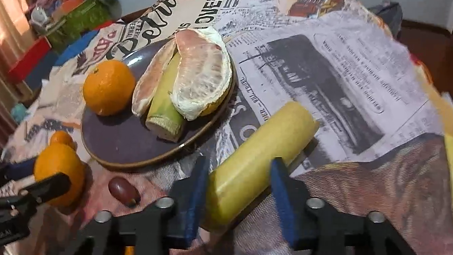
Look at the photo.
Input: In the robot's view, is the peeled pomelo wedge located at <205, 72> narrower than 10 cm?
A) Yes
B) No
Output: A)
Input: Which way, left or right, should the large orange located at <109, 86> be dragged across the image to reach the peeled pomelo wedge?
A) right
B) left
Output: A)
Input: On the screen, to get to the peeled pomelo wedge, which vertical direction does the dark round plate located at <120, 142> need to take?
A) down
B) up
Output: B)
Input: quick one: does the peeled pomelo wedge move right or left to get to the dark round plate located at <120, 142>?
A) left
B) right
Output: A)
